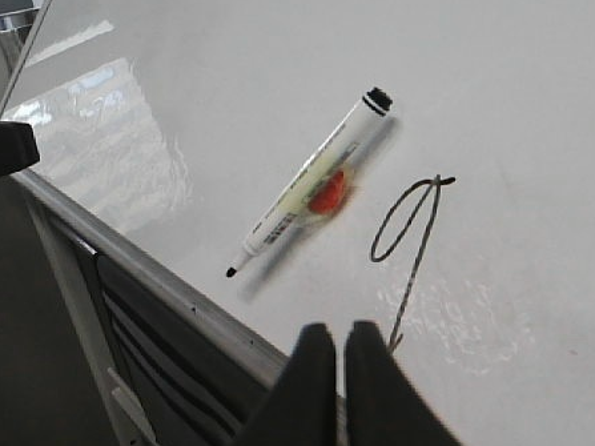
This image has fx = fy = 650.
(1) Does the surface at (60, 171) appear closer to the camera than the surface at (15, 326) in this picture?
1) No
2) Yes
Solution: 2) Yes
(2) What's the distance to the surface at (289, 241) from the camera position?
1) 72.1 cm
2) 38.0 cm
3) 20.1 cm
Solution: 2) 38.0 cm
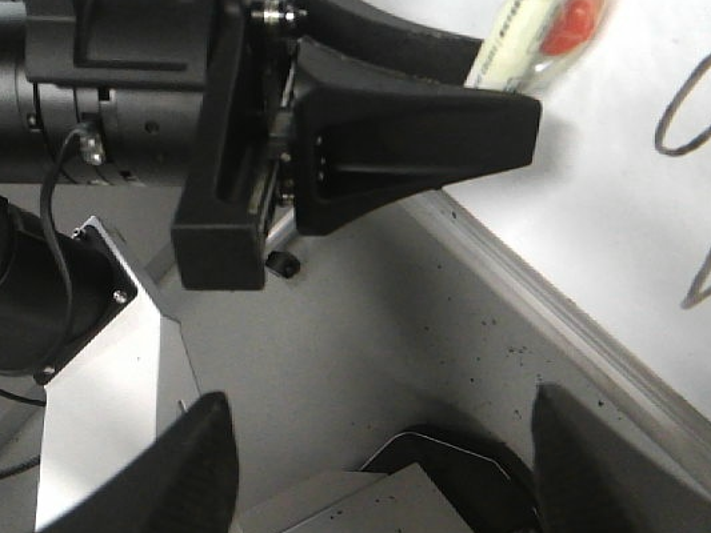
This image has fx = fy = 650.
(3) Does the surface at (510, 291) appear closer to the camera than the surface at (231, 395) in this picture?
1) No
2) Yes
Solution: 2) Yes
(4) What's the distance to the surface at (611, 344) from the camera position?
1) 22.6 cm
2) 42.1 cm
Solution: 1) 22.6 cm
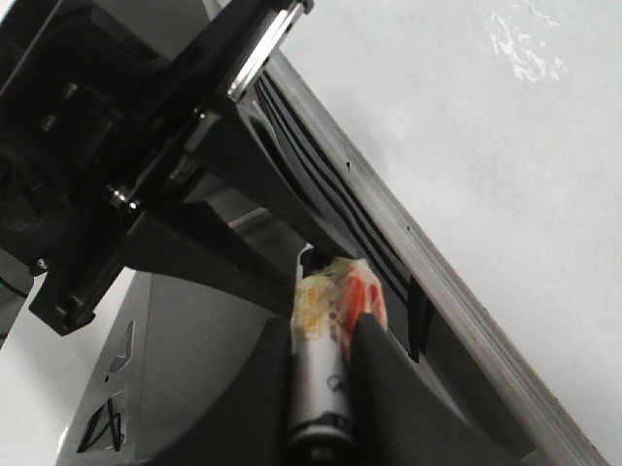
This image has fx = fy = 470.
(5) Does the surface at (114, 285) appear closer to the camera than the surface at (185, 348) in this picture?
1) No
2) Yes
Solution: 2) Yes
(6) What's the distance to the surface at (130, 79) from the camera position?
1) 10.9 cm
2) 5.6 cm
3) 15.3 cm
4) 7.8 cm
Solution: 3) 15.3 cm
